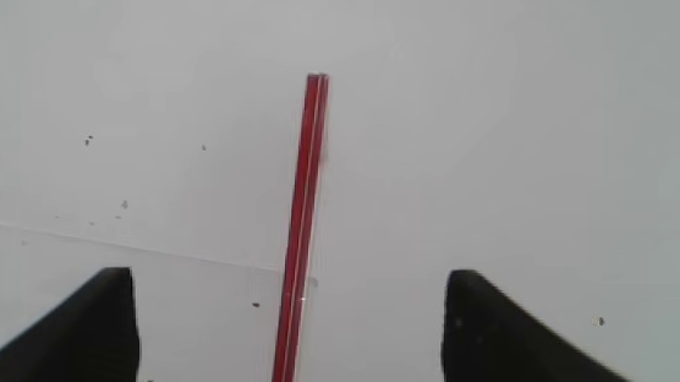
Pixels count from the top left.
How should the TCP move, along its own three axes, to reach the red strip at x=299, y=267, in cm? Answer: 0.5 to the right / 8.5 down / 15.0 forward
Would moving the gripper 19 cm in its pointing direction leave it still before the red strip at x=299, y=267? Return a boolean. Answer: false
